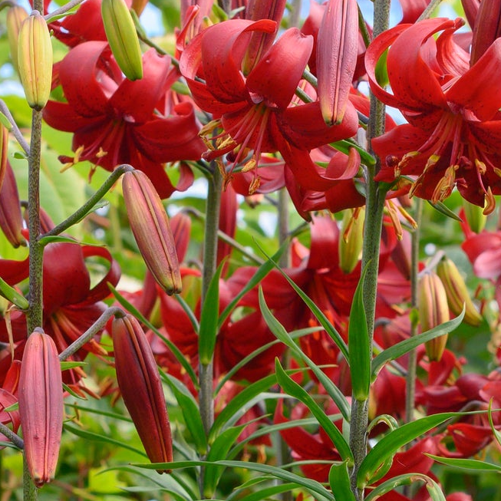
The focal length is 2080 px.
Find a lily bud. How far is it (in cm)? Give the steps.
Pixel: (40, 405)
Edge pixels: (39, 327), (43, 484)
Span in the image = sqrt((43 - 39)^2 + (484 - 327)^2) = 157 px
Physical span: about 7.3 cm
Depth = focal length * physical span / span in the image = 2080 * 7.3 / 157 = 96.7 cm
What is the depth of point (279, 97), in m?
1.006
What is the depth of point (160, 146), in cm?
109.4
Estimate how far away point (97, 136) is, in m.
1.104
